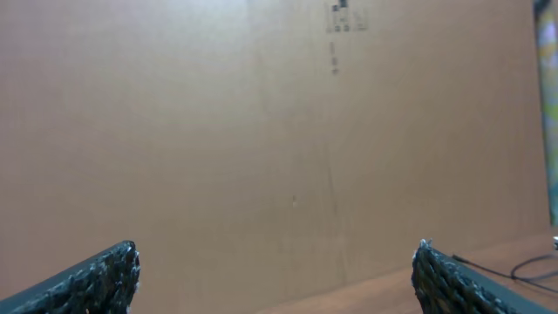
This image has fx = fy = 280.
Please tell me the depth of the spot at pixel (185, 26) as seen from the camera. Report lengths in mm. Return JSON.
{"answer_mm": 615}
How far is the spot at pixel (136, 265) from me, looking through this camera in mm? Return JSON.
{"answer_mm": 94}
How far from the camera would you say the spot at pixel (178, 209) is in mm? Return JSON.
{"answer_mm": 606}
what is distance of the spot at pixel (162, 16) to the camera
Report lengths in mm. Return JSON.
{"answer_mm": 604}
